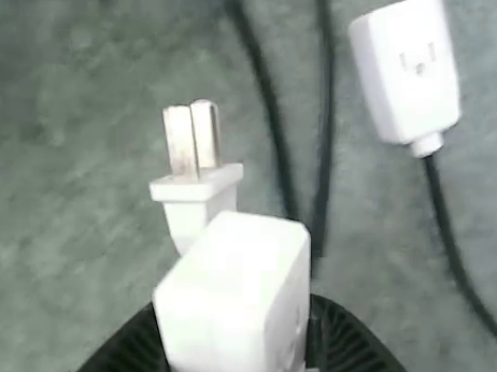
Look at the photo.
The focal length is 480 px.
[request] Is it false or true that the white socket block at (230, 303) lies on the side of the plug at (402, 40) opposite the right?
1: false
2: true
[reply] 2: true
[request] Would a leftward swipe starting at the white socket block at (230, 303), as seen by the camera, head toward the plug?
1: no
2: yes
[reply] 1: no
[request] Starting a slow upward pan at the bottom of the picture, which would a viewer see before the other: the plug or the white socket block at (230, 303)?
1: the white socket block
2: the plug
[reply] 1: the white socket block
[request] If the plug and the white socket block at (230, 303) were lined up directly in front of the lens without changing how far each is from it, which would be at least partly hidden, the white socket block at (230, 303) or the plug?
1: the plug
2: the white socket block
[reply] 1: the plug
[request] If the gripper traveled in a straight line from the camera to each object, which trip would be shorter, the white socket block at (230, 303) or the plug?
1: the white socket block
2: the plug
[reply] 1: the white socket block
